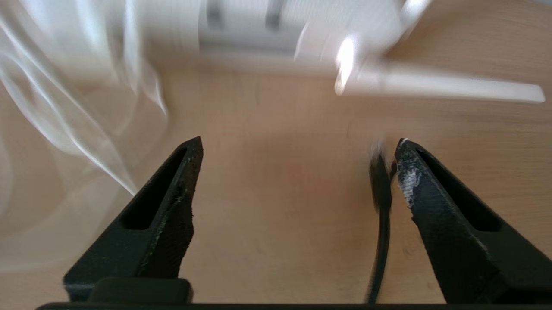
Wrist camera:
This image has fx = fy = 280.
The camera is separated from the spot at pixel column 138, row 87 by 15.7 centimetres.
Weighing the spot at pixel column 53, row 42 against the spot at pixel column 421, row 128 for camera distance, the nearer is the spot at pixel column 53, row 42.
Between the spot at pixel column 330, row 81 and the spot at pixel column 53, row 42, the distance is 15.6 centimetres.
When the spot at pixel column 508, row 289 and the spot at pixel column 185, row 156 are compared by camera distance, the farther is the spot at pixel column 185, row 156.
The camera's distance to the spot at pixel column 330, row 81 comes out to 19.2 centimetres.
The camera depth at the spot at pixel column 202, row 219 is 14.9 centimetres.
